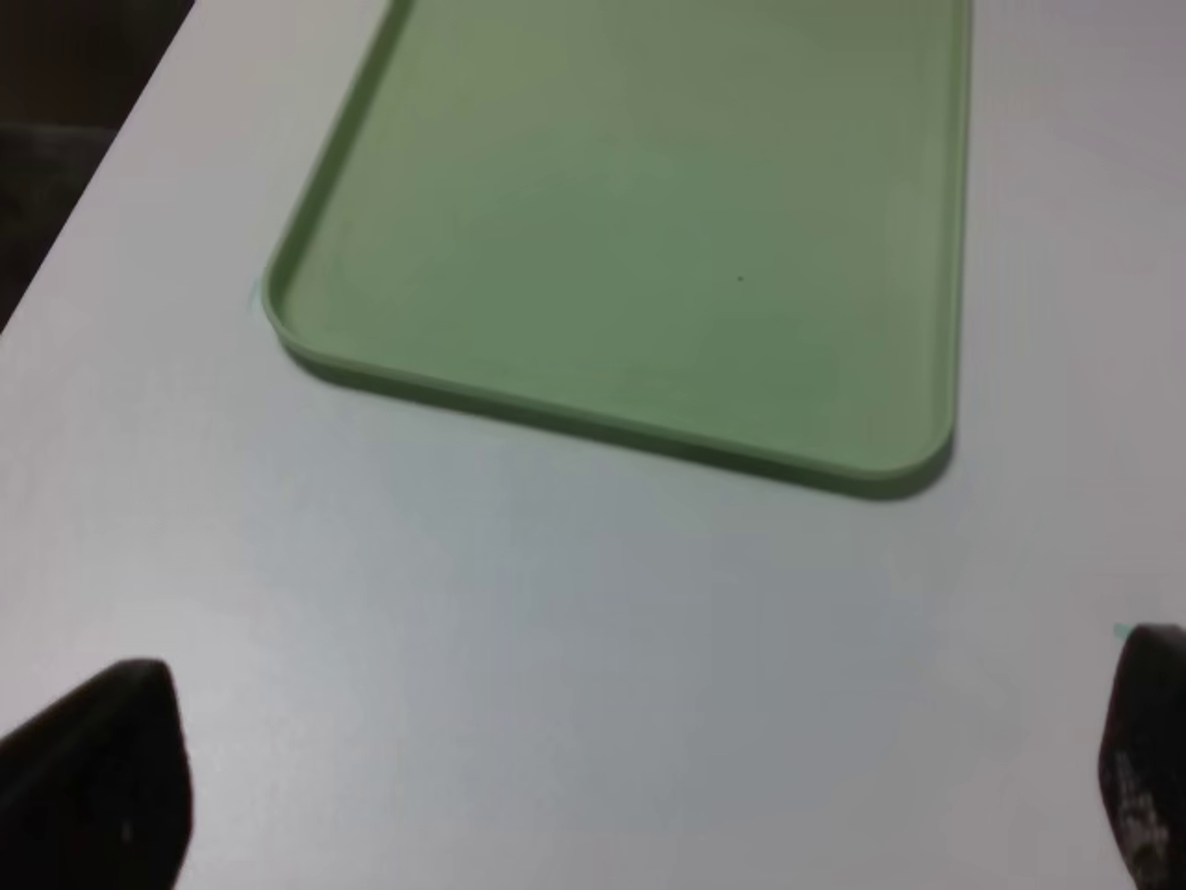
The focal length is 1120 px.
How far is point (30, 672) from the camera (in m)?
0.352
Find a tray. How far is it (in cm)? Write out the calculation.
Pixel: (612, 423)
Edges: (292, 223), (960, 249)
Size in the image = √((960 - 292)² + (249 - 223)²) = 669 px
True size ≈ 26.4 cm
Depth = focal length × true size / size in the image = 1120 × 26.4 / 669 = 44.2 cm
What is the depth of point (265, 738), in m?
0.345
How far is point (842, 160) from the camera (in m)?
0.479
